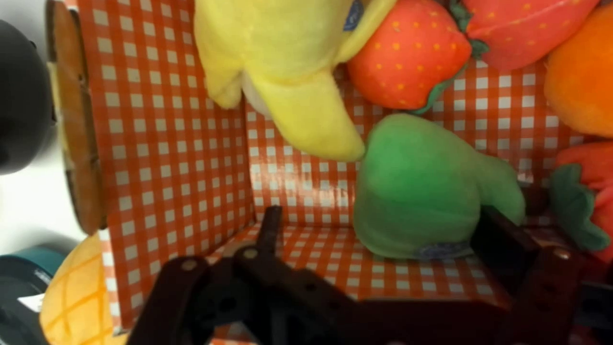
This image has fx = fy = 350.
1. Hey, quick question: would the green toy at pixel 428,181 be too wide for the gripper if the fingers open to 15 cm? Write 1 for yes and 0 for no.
0
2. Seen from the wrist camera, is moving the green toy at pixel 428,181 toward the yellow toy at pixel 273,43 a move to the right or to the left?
Left.
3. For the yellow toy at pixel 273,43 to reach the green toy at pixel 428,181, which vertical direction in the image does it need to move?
Down.
